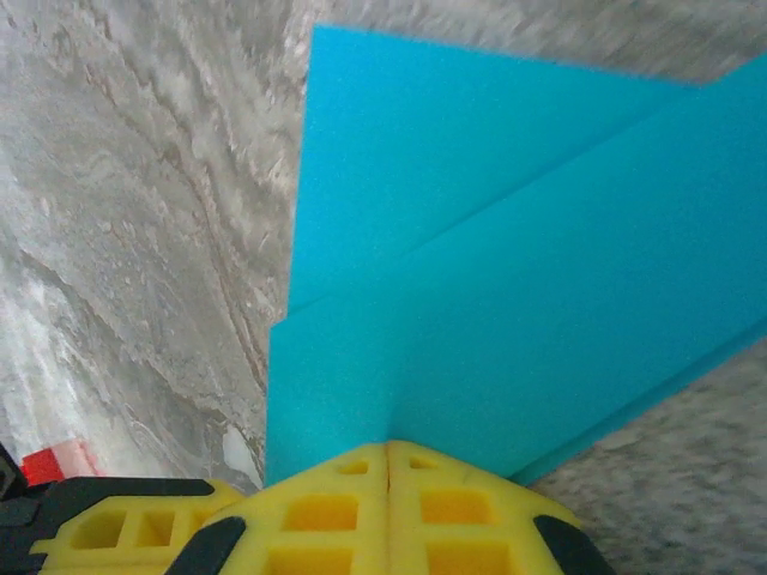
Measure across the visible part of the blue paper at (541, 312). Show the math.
True size ≈ 3.5 cm
Edges: (484, 210), (607, 429)
Size in pixels = √((607 − 484)² + (429 − 210)²) = 251 px
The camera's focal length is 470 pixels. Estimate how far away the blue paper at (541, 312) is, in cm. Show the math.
Distance from the camera = focal length × true size / size in pixels = 470 × 3.5 / 251 = 6.6 cm
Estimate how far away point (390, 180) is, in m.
0.078
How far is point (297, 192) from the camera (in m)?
0.096
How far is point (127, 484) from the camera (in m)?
0.123
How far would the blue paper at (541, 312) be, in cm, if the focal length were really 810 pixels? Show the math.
Distance from the camera = focal length × true size / size in pixels = 810 × 3.5 / 251 = 11.3 cm
